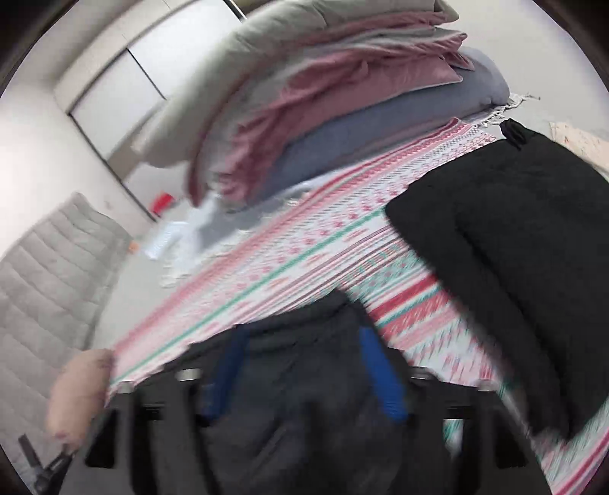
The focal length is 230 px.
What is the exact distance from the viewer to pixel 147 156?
0.42m

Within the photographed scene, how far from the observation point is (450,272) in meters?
0.20

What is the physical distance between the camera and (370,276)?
0.29 metres

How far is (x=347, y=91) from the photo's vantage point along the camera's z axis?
395 millimetres

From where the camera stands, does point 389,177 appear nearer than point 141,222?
Yes

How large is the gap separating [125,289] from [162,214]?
101.2cm

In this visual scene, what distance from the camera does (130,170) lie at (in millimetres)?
1509

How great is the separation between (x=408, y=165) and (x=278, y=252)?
310 mm

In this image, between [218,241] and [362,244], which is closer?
[362,244]

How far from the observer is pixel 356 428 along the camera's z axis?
0.16 metres

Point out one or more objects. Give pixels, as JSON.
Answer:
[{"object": "black folded garment", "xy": [514, 248]}]

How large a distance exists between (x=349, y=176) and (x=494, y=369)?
0.43 m

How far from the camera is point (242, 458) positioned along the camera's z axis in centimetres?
17.7

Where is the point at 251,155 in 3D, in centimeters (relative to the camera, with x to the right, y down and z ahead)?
(-11.7, -23.4, 45.3)

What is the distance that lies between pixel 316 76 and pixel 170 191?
1.86 m

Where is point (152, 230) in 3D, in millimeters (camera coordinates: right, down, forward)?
(-946, -215, 1219)

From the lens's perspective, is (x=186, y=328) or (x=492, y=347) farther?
(x=186, y=328)

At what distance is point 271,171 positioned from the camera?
50.1cm
